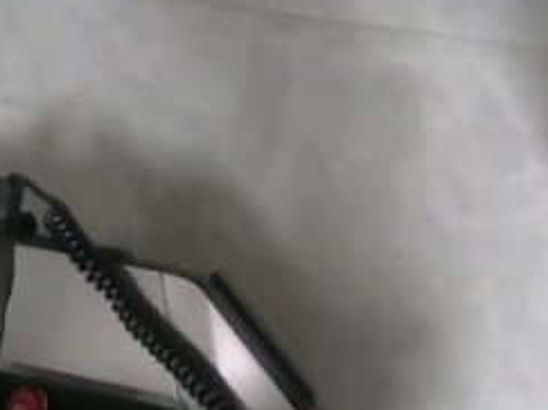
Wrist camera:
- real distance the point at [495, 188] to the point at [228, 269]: 10.6 inches
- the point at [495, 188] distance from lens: 28.0 inches
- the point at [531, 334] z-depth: 27.8 inches
